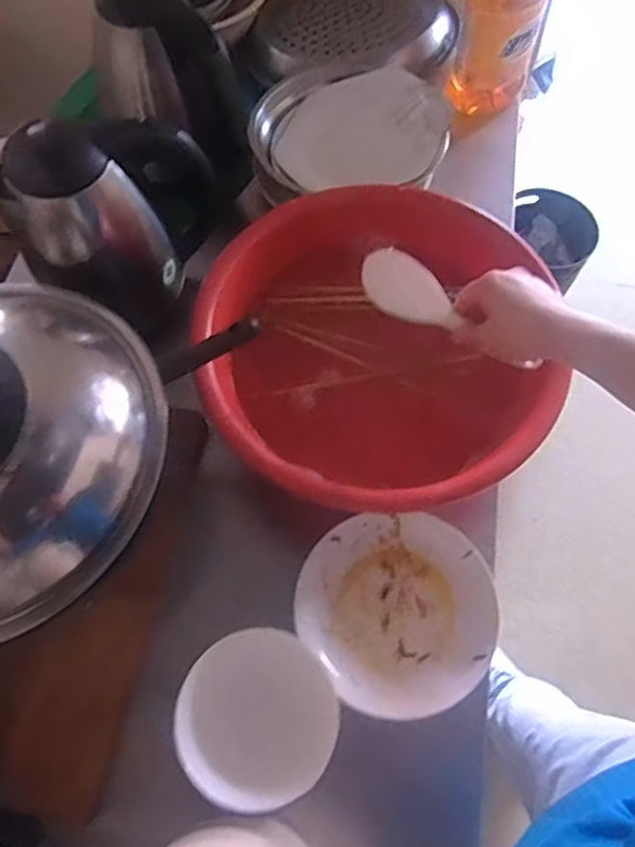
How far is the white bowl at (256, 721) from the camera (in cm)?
48.1
